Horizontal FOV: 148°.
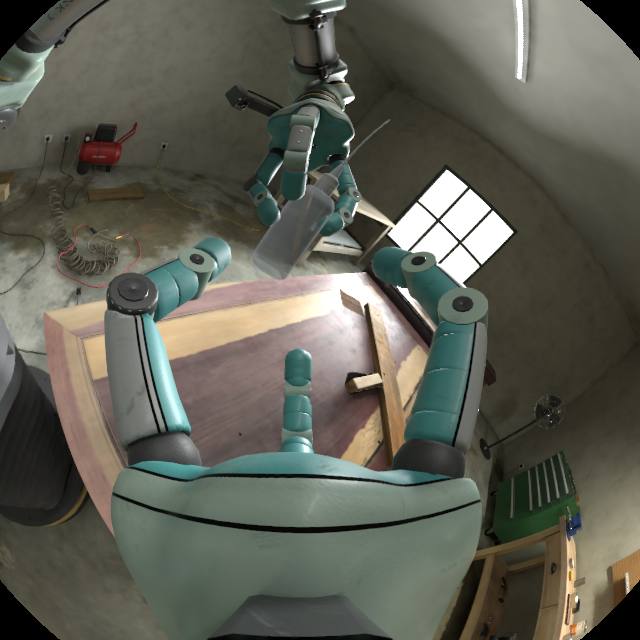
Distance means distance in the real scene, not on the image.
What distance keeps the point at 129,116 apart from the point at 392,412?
3195mm

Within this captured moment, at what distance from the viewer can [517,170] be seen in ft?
7.19

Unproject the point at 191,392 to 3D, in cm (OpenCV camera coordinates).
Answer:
(-21.4, 12.1, 36.5)

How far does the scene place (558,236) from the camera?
2074 millimetres

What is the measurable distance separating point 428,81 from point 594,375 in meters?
4.68

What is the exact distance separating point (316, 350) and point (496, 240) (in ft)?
11.25

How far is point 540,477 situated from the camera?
140.5 centimetres

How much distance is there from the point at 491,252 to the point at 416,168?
5.387 feet

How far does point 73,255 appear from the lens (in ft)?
3.04

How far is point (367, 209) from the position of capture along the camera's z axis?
8.283 ft

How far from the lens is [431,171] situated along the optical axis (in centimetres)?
292.6

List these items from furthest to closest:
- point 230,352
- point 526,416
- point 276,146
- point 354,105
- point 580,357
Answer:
point 354,105 → point 526,416 → point 580,357 → point 230,352 → point 276,146

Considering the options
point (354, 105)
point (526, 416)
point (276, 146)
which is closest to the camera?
point (276, 146)

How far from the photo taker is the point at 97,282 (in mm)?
1011

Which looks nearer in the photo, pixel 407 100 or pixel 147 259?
pixel 147 259

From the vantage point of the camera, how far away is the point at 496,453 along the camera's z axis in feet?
8.46

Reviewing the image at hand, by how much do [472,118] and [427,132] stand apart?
822 mm

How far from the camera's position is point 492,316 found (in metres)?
2.87

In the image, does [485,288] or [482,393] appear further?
[482,393]

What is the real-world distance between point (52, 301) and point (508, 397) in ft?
15.97

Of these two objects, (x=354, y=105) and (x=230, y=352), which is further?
(x=354, y=105)

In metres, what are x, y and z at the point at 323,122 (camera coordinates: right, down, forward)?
(0.003, -0.186, 0.183)

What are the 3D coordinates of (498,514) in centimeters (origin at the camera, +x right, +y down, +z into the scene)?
(175.8, 191.6, 145.0)
